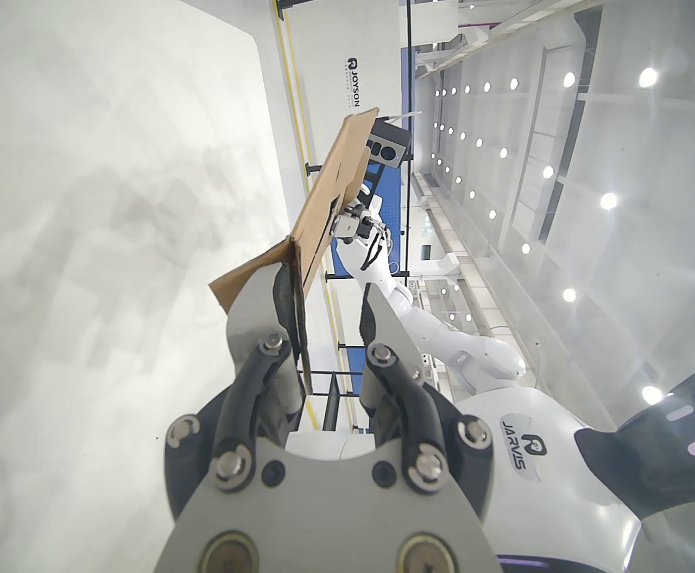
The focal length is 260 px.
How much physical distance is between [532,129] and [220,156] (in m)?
5.402

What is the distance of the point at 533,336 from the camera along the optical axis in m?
4.207

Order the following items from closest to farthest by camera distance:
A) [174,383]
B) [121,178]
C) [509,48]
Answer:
[121,178]
[174,383]
[509,48]

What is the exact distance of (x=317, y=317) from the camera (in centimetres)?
321.1

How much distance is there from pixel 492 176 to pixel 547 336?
319.1 cm

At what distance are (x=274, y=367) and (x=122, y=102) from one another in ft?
1.026

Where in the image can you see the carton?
(332, 184)

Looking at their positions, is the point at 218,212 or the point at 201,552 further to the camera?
the point at 218,212

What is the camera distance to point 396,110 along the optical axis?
2479mm

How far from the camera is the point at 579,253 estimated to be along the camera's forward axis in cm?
333.2

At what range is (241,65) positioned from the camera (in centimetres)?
44.7

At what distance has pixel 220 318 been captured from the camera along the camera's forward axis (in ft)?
1.320

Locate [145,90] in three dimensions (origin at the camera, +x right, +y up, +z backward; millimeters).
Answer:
(-197, 212, -255)

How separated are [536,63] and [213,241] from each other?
5.725 m

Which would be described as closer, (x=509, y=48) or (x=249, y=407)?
(x=249, y=407)

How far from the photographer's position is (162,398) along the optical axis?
28.4 centimetres

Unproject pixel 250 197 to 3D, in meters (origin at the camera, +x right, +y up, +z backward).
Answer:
(-0.158, 0.180, -0.497)

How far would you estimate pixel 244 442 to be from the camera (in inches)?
2.46
